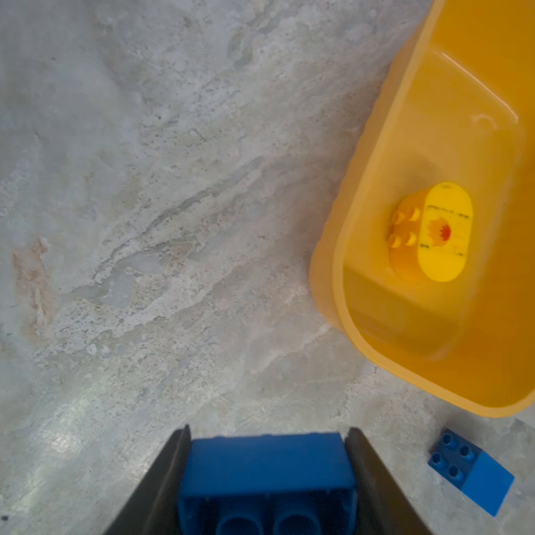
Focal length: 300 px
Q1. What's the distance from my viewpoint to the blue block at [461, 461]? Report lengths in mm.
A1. 222 millimetres.

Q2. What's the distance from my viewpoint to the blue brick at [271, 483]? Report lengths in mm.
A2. 62 millimetres.

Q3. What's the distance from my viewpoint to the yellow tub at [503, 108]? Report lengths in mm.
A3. 249 millimetres.

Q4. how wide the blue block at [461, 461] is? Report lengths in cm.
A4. 3.1 centimetres.

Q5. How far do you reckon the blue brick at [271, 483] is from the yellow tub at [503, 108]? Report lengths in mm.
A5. 320 millimetres.

